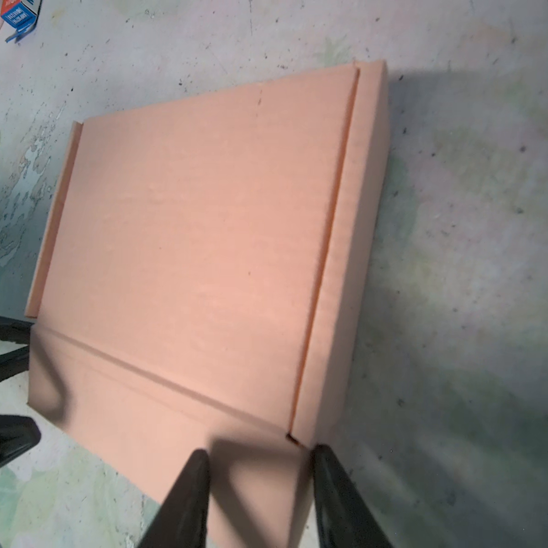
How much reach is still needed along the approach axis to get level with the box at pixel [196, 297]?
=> Approx. 3.2 cm.
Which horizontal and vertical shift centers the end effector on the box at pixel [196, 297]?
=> Left: 1.9 cm; up: 3.6 cm.
